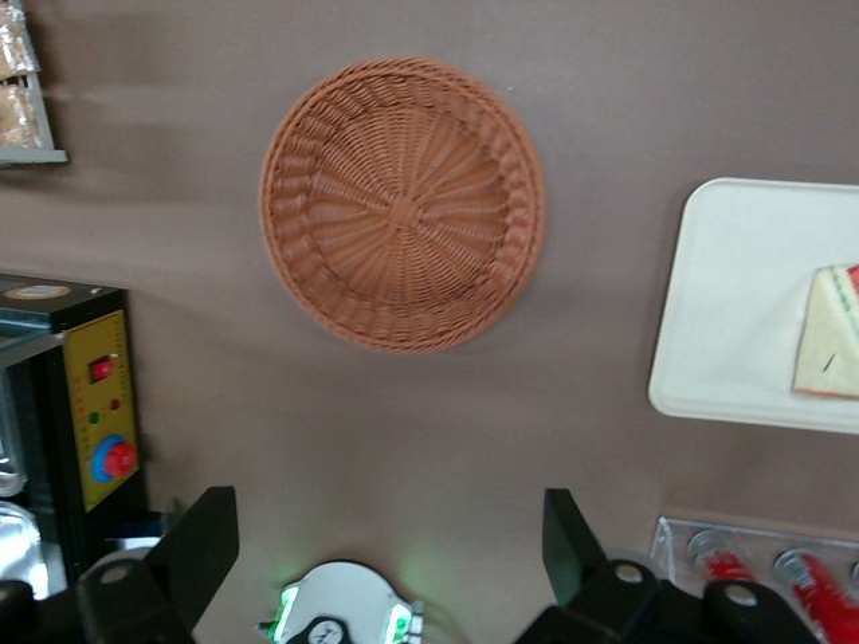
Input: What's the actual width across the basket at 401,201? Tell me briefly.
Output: The width of the basket at 401,201 is 291 mm.
